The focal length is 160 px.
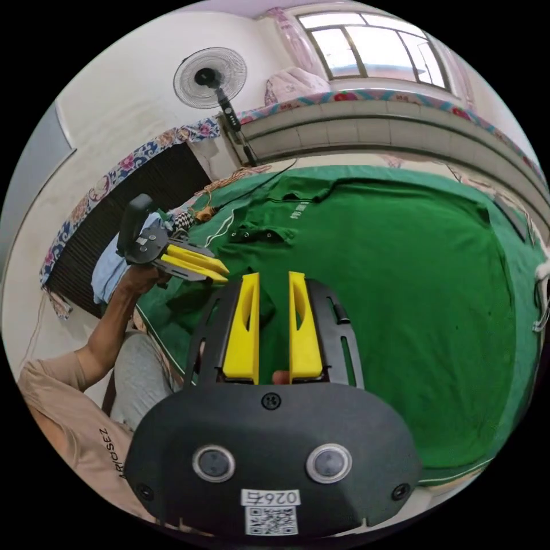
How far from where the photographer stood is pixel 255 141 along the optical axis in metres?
1.182

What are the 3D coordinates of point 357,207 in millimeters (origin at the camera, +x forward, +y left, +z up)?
(361, -206, 180)

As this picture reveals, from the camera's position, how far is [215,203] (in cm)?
73.0

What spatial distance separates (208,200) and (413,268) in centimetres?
94.8

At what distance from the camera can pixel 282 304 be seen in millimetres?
278

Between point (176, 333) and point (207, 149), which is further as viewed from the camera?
point (207, 149)

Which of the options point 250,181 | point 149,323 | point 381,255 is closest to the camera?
point 381,255

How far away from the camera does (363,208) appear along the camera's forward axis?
0.351 metres

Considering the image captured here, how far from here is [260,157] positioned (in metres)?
1.320

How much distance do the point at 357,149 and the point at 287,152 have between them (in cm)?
60.6

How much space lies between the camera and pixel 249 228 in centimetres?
41.2

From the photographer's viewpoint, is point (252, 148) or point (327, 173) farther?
point (252, 148)

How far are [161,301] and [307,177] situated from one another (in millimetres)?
628

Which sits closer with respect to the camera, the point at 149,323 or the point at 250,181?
the point at 149,323

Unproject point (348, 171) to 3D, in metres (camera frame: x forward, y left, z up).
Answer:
(0.464, -0.253, 0.373)

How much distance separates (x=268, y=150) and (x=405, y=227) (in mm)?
1485

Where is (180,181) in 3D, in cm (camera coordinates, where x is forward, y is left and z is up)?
(97.0, 73.6, 72.6)

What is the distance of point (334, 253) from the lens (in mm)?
305

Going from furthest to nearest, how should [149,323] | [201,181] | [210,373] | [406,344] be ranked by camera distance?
[201,181] > [149,323] > [406,344] > [210,373]

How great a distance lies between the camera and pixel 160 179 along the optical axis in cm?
83.8

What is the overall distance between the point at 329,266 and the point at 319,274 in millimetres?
25

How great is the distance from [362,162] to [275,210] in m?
0.487

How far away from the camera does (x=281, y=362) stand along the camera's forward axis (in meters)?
0.220
